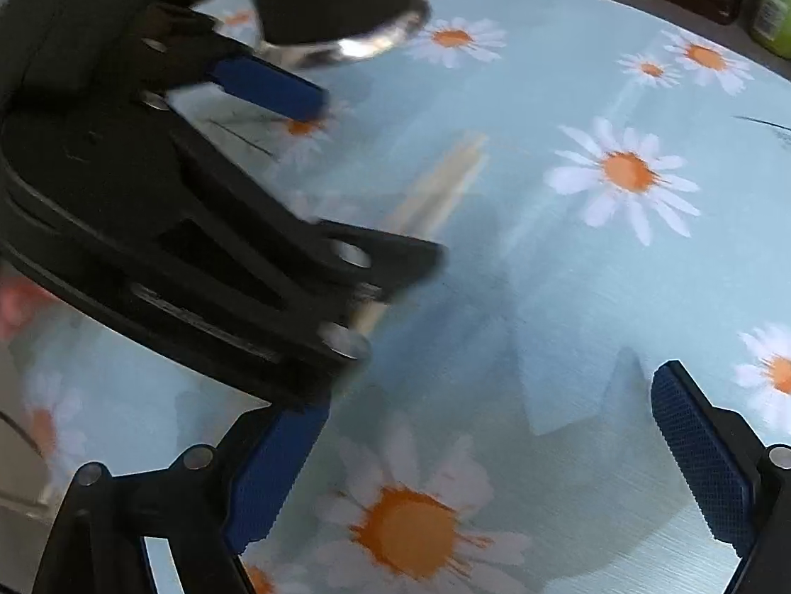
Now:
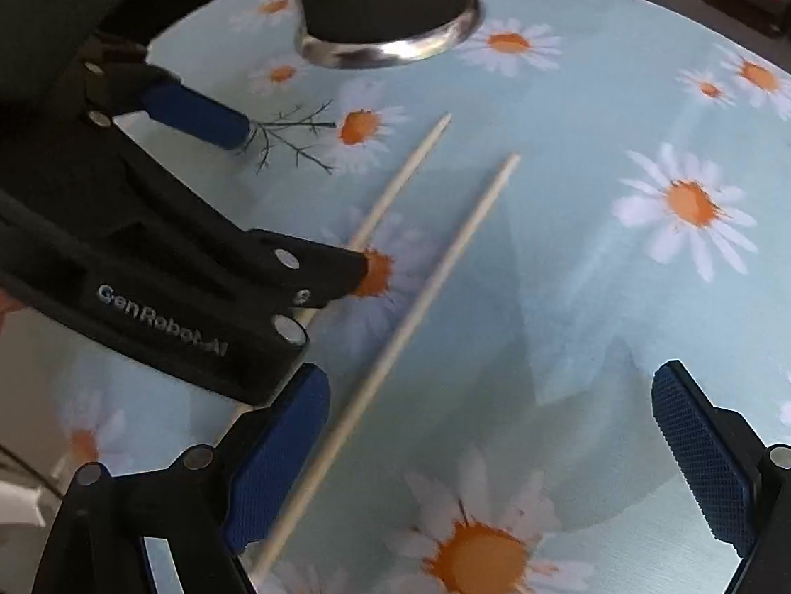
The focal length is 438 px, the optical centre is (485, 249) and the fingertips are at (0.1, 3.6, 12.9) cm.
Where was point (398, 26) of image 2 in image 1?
[347, 27]
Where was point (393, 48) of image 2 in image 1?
[344, 48]
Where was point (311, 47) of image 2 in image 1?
[269, 52]
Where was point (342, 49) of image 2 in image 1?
[296, 51]
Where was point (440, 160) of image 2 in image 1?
[383, 147]
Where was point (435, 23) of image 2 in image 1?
[382, 23]
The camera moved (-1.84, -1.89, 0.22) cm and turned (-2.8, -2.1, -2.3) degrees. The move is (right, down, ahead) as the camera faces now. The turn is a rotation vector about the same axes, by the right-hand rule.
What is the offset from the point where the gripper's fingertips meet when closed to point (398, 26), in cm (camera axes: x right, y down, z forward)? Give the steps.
Match in image 1: (347, 27)
Lens distortion: too large to triangulate
Depth by eye ≈ 20.3 cm
Right of the camera ≈ -4.5 cm
Down from the camera ≈ -11.5 cm
Offset = (right, down, depth) − fingertips = (-4.5, -11.5, 20.3) − (0.1, 3.6, 12.9) = (-4.6, -15.1, 7.4) cm
Would closing now pinch that exact spot? no
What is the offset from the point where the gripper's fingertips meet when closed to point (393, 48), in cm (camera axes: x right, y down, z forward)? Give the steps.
Match in image 1: (344, 48)
Lens distortion: too large to triangulate
Depth by eye ≈ 21.0 cm
Right of the camera ≈ -4.9 cm
Down from the camera ≈ -10.6 cm
Offset = (right, down, depth) − fingertips = (-4.9, -10.6, 21.0) − (0.1, 3.6, 12.9) = (-5.0, -14.2, 8.1) cm
Would closing now pinch that exact spot? no
